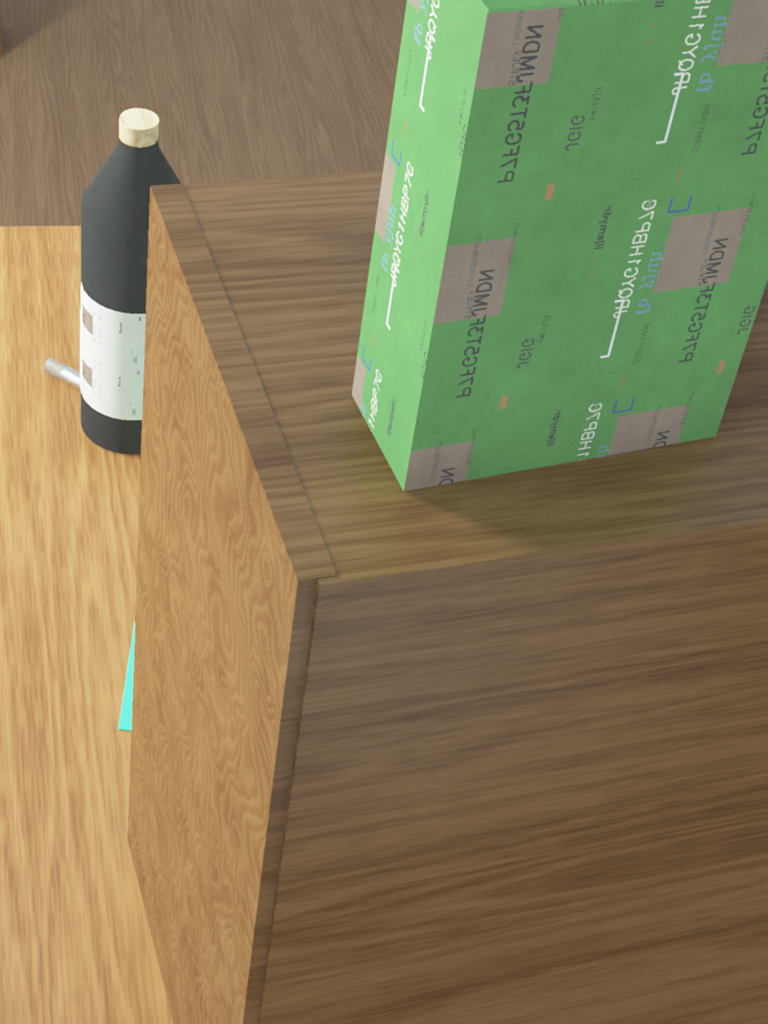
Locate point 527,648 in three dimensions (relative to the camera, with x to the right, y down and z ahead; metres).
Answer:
(0.063, 0.060, 0.786)

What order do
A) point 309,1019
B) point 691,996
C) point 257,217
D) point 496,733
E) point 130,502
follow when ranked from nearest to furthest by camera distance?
point 496,733, point 257,217, point 309,1019, point 691,996, point 130,502

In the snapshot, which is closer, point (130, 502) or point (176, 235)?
point (176, 235)

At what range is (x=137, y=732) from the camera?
117.0 centimetres

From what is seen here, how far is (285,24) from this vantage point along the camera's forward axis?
11.368ft

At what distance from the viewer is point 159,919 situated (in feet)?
3.878

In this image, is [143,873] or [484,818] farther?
[143,873]

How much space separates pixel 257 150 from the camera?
3138 millimetres

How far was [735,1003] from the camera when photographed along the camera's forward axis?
1.108 metres

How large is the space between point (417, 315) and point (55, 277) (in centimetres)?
109.0

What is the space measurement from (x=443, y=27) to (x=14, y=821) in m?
0.804

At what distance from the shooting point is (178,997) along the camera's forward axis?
1147 millimetres

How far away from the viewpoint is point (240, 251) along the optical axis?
2.850 ft

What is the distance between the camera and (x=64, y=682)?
1378 mm

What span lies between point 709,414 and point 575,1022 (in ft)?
1.424

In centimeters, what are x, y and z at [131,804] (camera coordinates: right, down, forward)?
(-17.4, 20.2, 123.8)

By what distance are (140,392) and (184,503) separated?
61.9cm
